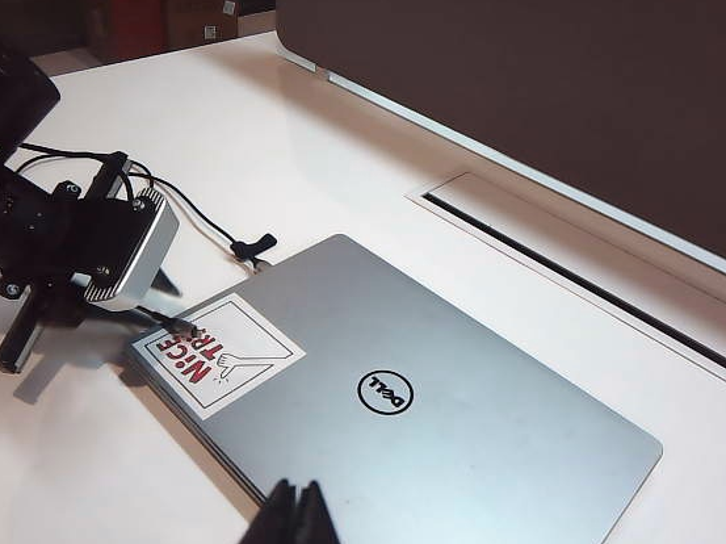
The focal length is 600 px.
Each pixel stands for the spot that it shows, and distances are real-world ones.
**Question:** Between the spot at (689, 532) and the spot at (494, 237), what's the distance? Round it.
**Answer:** They're about 33 cm apart.

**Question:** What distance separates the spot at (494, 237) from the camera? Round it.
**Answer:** It's 63 cm away.

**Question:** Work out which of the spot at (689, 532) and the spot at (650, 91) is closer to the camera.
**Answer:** The nearer one is the spot at (689, 532).

